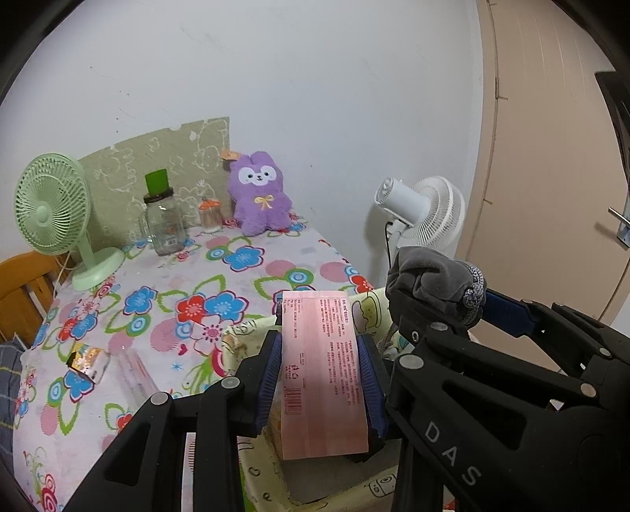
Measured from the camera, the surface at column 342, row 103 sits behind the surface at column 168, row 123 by 0.15 metres.
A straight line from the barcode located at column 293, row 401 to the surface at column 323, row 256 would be 0.38 metres long.
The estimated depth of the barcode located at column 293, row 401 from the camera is 0.10 metres.
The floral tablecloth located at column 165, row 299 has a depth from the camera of 0.35 metres.
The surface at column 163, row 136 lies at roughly 0.44 metres from the camera.
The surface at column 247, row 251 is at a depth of 0.48 metres.
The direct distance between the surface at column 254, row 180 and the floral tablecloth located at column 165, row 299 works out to 0.33 metres.
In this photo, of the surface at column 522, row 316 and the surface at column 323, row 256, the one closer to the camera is the surface at column 522, row 316.
